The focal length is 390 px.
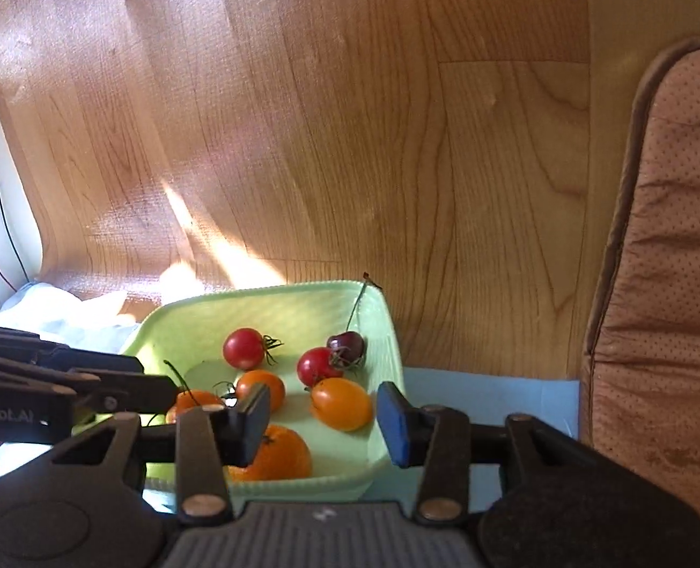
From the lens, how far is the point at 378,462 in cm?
14.7

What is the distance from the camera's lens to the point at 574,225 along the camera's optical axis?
23.0 centimetres

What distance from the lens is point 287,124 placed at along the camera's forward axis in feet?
0.835

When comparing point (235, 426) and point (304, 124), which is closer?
point (235, 426)

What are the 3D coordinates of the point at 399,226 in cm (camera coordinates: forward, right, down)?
(27.9, 3.5, -4.0)

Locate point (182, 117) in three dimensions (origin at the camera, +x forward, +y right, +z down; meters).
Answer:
(0.281, -0.132, -0.135)

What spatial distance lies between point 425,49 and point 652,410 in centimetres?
25.4

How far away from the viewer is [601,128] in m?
0.190

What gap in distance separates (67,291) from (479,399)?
0.504 metres

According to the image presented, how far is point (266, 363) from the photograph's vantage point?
0.286 meters

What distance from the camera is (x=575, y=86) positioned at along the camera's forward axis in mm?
181

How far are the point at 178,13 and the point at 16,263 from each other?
0.572 m

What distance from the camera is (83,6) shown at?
0.811 feet

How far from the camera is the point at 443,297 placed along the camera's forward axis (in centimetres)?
29.3

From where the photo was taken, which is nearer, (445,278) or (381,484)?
(381,484)

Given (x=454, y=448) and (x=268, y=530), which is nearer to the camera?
(x=268, y=530)

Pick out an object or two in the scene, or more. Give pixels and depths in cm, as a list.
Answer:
- oval orange tomato (340, 403): 21.4 cm

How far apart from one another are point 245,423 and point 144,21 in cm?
32.1
